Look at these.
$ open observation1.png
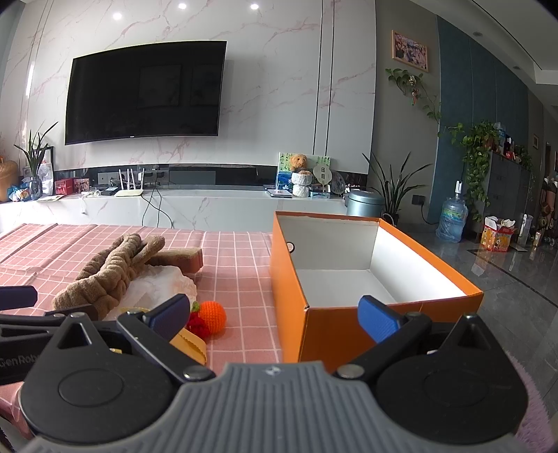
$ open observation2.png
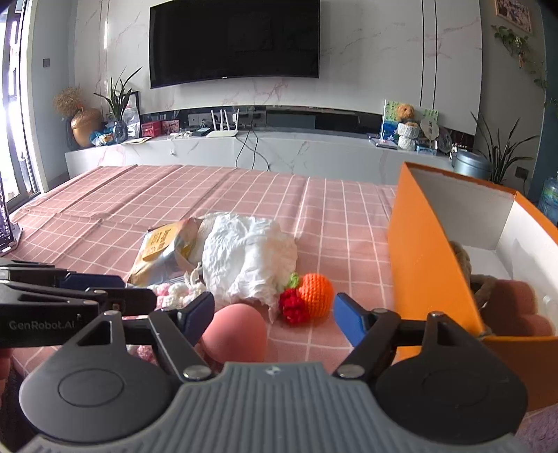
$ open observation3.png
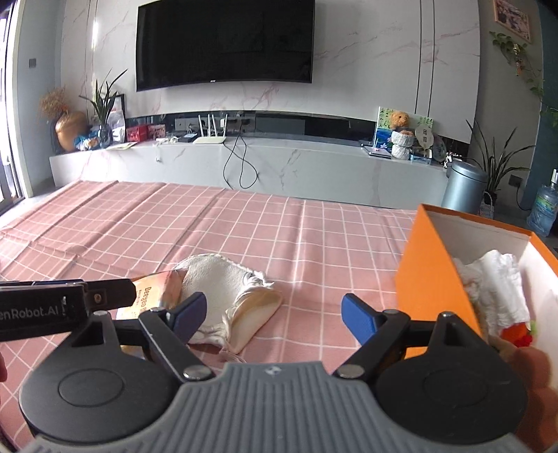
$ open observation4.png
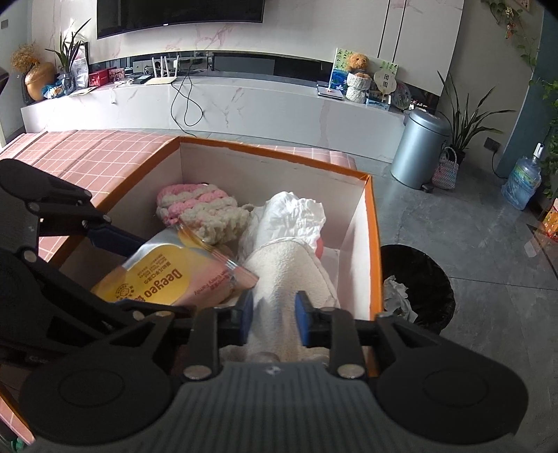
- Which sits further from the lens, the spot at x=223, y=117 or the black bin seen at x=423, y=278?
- The spot at x=223, y=117 is farther.
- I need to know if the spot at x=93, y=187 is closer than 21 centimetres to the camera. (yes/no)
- no
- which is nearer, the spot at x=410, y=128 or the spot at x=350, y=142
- I'd say the spot at x=410, y=128.
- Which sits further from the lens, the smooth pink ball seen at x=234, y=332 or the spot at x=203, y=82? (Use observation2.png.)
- It's the spot at x=203, y=82.
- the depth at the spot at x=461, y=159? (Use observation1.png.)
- Close to 207.0 centimetres.
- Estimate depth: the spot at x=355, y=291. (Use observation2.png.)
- It's roughly 27.6 centimetres from the lens.
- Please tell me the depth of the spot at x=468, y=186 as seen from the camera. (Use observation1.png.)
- Estimated at 207.2 centimetres.
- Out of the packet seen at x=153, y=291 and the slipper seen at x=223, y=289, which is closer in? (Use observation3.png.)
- The packet, I think.
